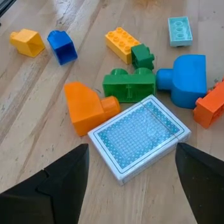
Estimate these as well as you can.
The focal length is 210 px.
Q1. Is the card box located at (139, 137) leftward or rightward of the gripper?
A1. right

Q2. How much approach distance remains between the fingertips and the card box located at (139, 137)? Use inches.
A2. about 4.0 inches

